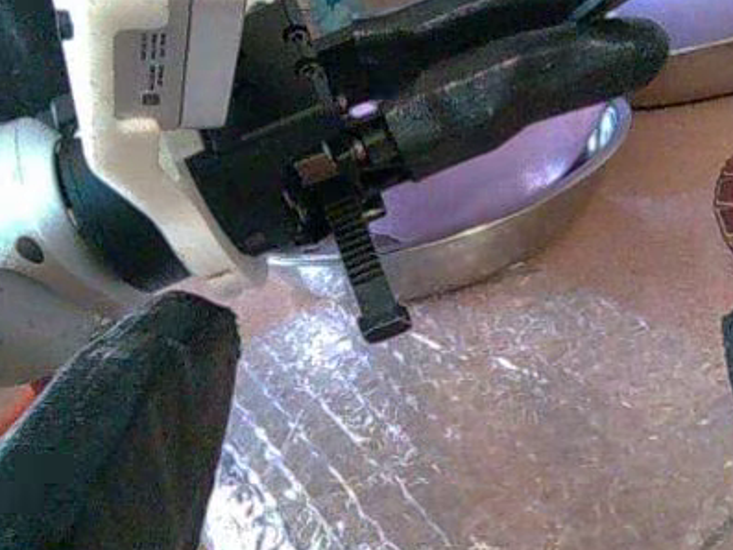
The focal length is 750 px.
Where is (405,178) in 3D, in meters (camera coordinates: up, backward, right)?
(0.024, -0.180, 0.010)

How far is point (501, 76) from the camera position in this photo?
16.3cm

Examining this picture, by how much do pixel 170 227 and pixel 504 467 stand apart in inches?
3.82

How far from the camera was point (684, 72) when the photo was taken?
302mm

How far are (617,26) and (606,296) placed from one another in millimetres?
87

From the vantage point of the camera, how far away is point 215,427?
9.3 centimetres

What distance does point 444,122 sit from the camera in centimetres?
16.5

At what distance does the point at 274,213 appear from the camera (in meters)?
0.170

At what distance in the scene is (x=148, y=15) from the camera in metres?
0.113

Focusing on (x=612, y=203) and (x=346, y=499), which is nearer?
(x=346, y=499)

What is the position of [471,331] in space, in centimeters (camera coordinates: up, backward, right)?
(-1.8, -23.5, 3.4)

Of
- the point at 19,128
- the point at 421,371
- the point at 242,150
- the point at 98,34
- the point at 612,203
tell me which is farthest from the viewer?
the point at 612,203

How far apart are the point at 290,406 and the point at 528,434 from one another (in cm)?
8.2

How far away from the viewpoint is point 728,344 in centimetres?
9.1

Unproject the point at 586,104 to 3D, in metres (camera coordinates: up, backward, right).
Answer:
(0.041, -0.174, 0.053)

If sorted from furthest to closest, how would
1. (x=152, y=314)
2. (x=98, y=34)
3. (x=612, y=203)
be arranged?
(x=612, y=203) → (x=98, y=34) → (x=152, y=314)

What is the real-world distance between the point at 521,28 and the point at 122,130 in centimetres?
10.6

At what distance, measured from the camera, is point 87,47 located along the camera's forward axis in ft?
0.386

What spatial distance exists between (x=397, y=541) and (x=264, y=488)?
0.050 metres

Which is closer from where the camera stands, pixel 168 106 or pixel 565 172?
pixel 168 106

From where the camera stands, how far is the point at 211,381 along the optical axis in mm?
89

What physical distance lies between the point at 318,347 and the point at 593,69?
138mm
